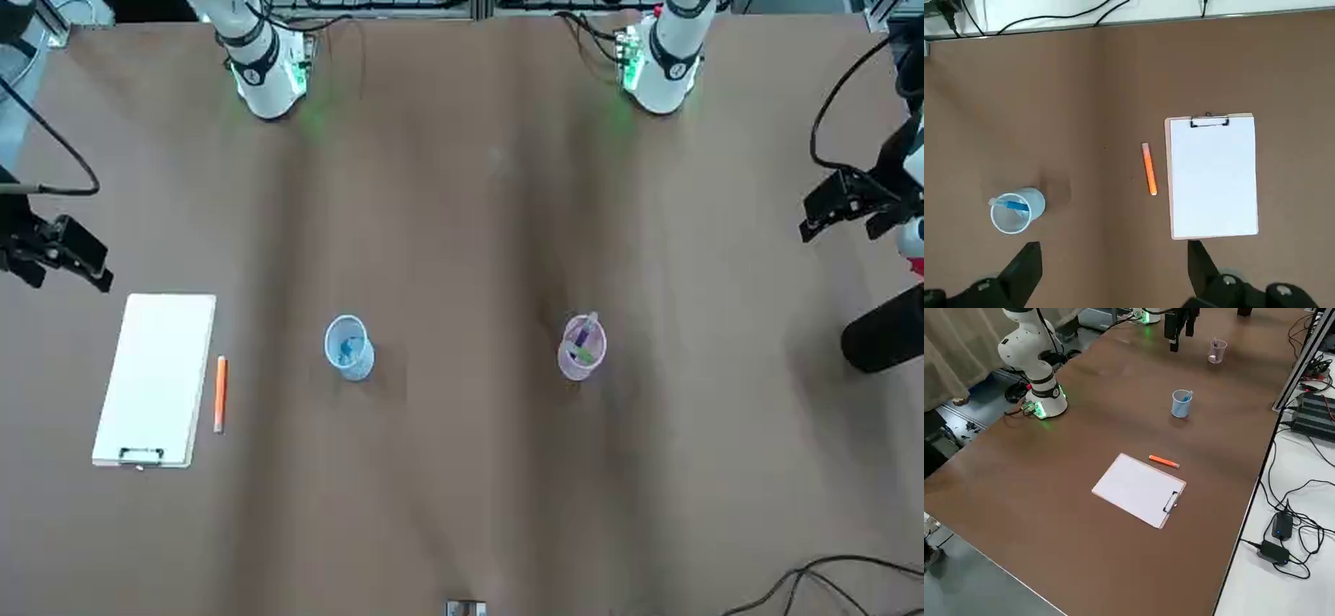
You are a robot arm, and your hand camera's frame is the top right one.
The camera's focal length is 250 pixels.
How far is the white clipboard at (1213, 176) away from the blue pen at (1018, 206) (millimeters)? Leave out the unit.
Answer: 472
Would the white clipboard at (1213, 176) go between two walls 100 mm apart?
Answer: No
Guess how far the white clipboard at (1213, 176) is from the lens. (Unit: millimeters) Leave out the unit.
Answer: 628
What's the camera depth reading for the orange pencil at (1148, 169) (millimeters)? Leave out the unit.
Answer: 625
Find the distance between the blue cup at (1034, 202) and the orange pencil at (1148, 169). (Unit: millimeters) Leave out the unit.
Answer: 281
